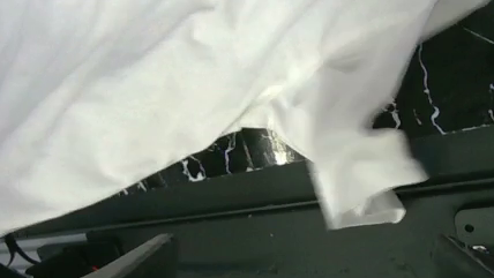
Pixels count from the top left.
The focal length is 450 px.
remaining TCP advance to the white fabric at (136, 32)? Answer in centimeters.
About 29.2 centimeters along the axis.

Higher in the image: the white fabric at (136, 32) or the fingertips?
In the image, the white fabric at (136, 32) appears higher than the fingertips.

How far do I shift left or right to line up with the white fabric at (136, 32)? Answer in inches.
Around 6.1 inches to the left.

